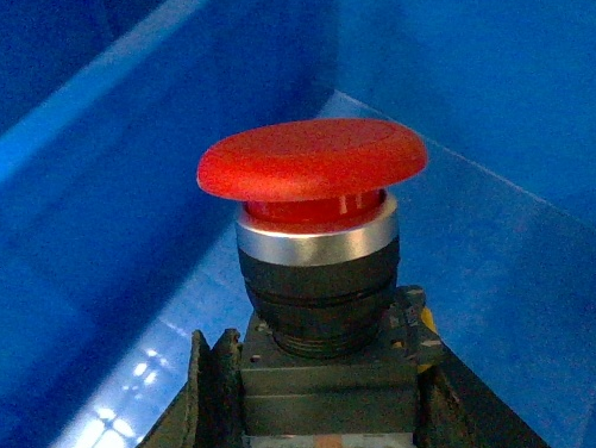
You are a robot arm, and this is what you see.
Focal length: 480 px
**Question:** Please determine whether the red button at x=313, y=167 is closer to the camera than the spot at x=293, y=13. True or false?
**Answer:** True.

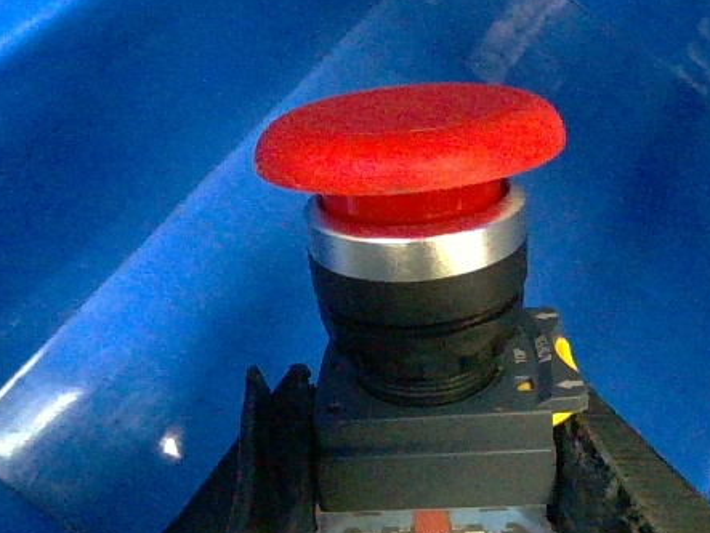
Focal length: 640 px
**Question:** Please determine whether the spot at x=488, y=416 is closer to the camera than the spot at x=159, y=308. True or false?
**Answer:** True.

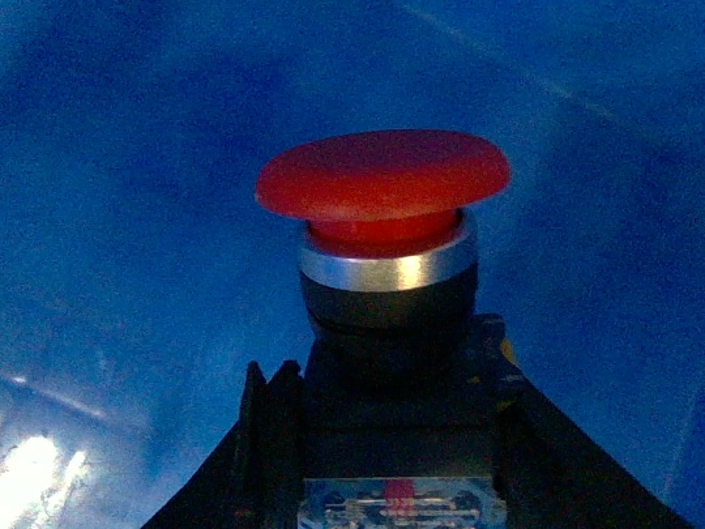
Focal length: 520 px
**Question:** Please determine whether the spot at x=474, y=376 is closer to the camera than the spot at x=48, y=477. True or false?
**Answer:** True.

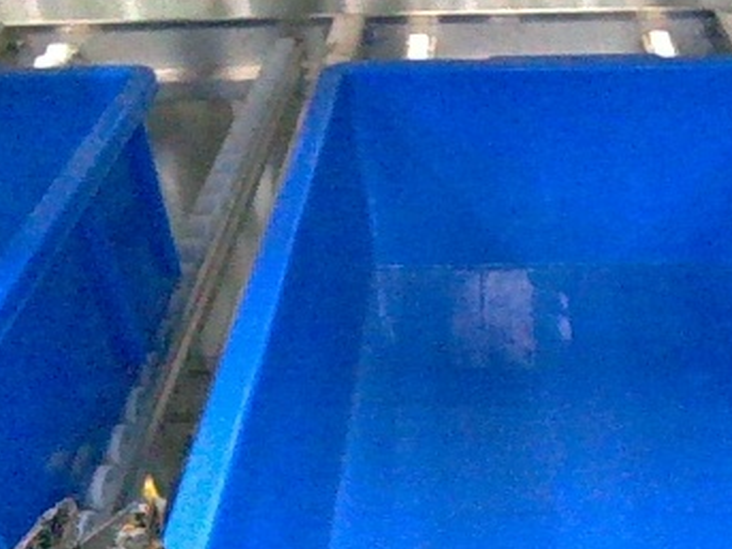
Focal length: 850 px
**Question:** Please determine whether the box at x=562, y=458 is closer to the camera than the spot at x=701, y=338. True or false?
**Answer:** True.

